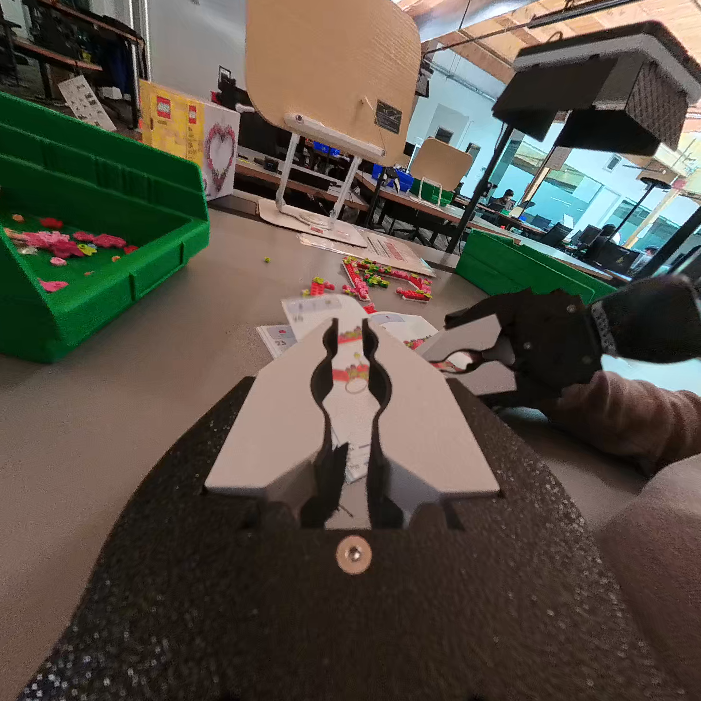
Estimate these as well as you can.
So is the green bin at x=159, y=261 further from the camera than 0.1 meters, would you say?
A: No
B: Yes
Answer: B: Yes
So is the instruction booklet at x=351, y=383 further from the camera than 0.1 meters, would you say?
A: No
B: Yes
Answer: B: Yes
So is the table at x=114, y=398 further from the camera than 0.3 meters, would you say?
A: No
B: Yes
Answer: A: No
